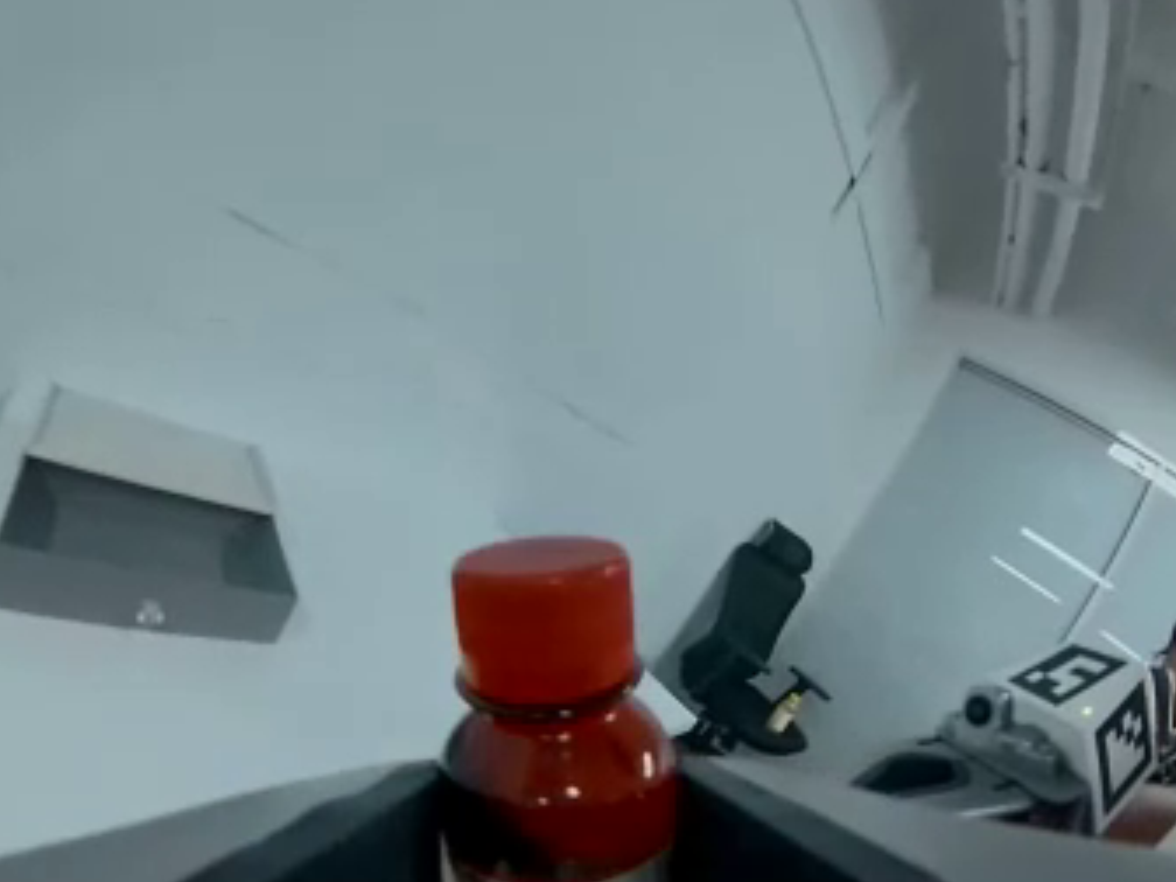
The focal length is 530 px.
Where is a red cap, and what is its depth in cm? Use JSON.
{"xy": [544, 610], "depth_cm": 9.4}
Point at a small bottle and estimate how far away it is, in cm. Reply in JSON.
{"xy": [561, 768], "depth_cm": 9.5}
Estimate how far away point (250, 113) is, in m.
0.478
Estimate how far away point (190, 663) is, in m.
0.346
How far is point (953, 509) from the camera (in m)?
2.134
